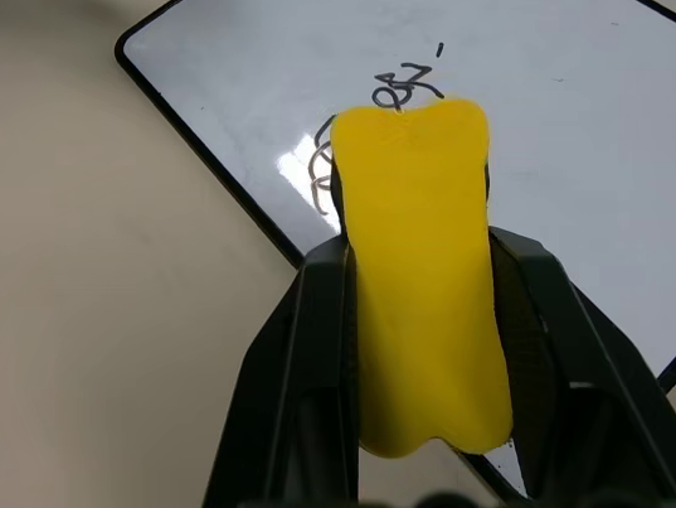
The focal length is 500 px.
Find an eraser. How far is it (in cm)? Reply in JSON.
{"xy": [419, 282], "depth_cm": 8.5}
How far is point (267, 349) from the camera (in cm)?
6.6
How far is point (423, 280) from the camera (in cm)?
8.5
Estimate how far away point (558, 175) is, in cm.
18.1
